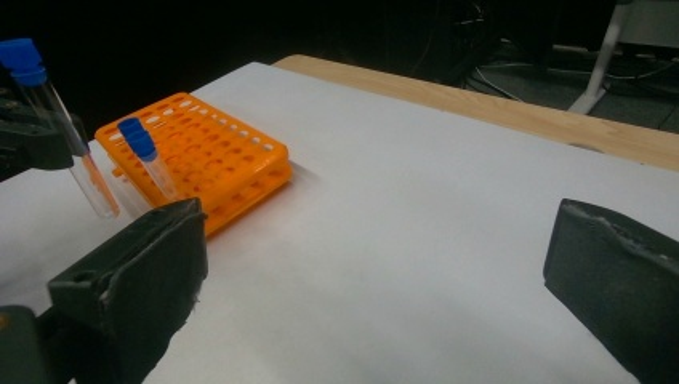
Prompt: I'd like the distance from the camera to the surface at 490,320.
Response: 0.227 metres

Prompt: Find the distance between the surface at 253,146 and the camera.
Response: 0.345 metres

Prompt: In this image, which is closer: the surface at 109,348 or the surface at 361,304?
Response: The surface at 109,348

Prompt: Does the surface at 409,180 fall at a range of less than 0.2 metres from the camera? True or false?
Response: False

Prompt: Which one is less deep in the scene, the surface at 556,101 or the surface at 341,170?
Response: The surface at 341,170

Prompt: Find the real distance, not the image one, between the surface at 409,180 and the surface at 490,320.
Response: 0.153 metres

